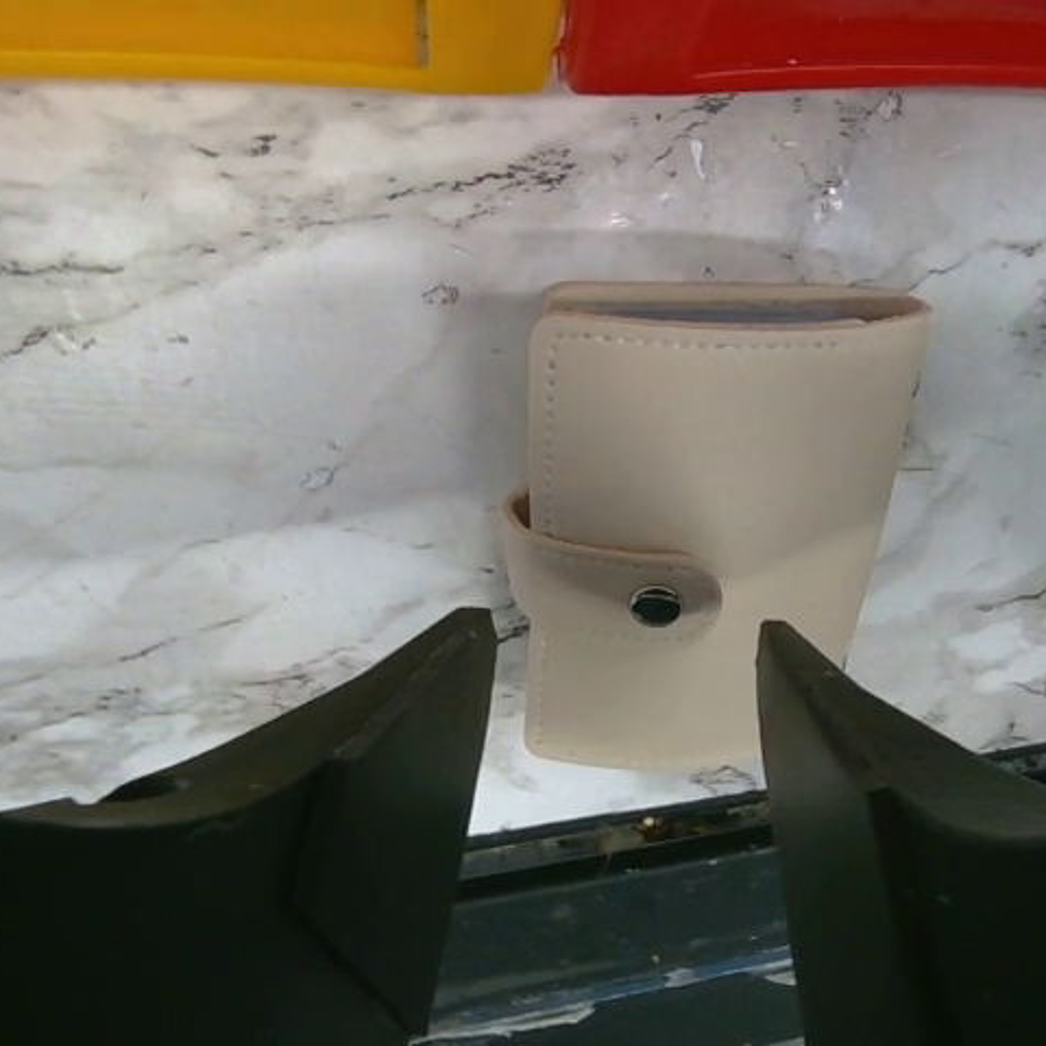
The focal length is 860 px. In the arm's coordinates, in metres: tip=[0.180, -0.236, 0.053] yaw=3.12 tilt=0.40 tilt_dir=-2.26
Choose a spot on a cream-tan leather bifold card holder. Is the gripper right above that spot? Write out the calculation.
Cream-tan leather bifold card holder: at (718, 423)
Where the gripper would land: (595, 581)
Error right in the image ≈ 0.022 m
Error up in the image ≈ 0.031 m
Image right, in the arm's axes = (cos(yaw), sin(yaw)) = (cos(3.12), sin(3.12)) = (-1.000, 0.022)
Image up, in the arm's axes = (-sin(yaw), cos(yaw)) = (-0.022, -1.000)
Move = error right * image right + error up * image up = 0.022 * (-1.000, 0.022) + 0.031 * (-0.022, -1.000) = (-0.023, -0.031) m
Target = tip + move = (0.180, -0.236) + (-0.023, -0.031) = (0.157, -0.267) m
Distance to move = sqrt((-0.023)^2 + (-0.031)^2) = 0.039 m
Lined up (within 0.02 m)? 0.039 >= 0.02, so no
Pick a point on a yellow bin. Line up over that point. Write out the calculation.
Yellow bin: at (402, 44)
Where the gripper would land: (595, 581)
Error right in the image ≈ -0.023 m
Error up in the image ≈ 0.092 m
Image right, in the arm's axes = (cos(yaw), sin(yaw)) = (cos(3.12), sin(3.12)) = (-1.000, 0.022)
Image up, in the arm's axes = (-sin(yaw), cos(yaw)) = (-0.022, -1.000)
Move = error right * image right + error up * image up = -0.023 * (-1.000, 0.022) + 0.092 * (-0.022, -1.000) = (0.021, -0.093) m
Target = tip + move = (0.180, -0.236) + (0.021, -0.093) = (0.201, -0.329) m
Distance to move = sqrt(0.021^2 + (-0.093)^2) = 0.095 m
Lined up to begin with (within 0.02 m)? 0.095 >= 0.02, so no
